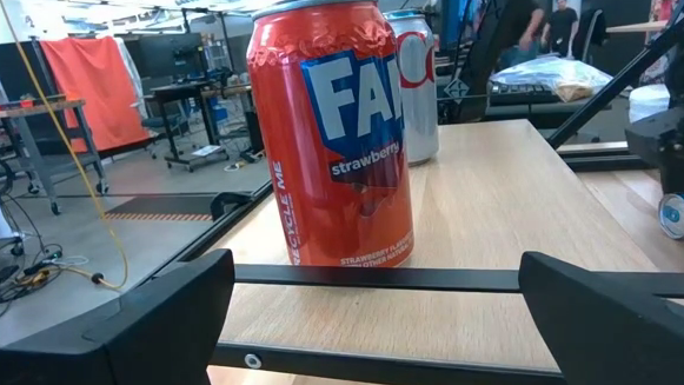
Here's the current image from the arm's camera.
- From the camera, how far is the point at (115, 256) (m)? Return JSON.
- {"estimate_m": 2.731}
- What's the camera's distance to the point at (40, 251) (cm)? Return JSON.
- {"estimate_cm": 301.6}
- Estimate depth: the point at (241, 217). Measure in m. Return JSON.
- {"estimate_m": 0.659}
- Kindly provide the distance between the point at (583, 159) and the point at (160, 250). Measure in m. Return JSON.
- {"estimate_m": 2.716}
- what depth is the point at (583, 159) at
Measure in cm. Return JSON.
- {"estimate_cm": 71.3}
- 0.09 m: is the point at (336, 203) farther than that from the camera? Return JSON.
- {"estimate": true}
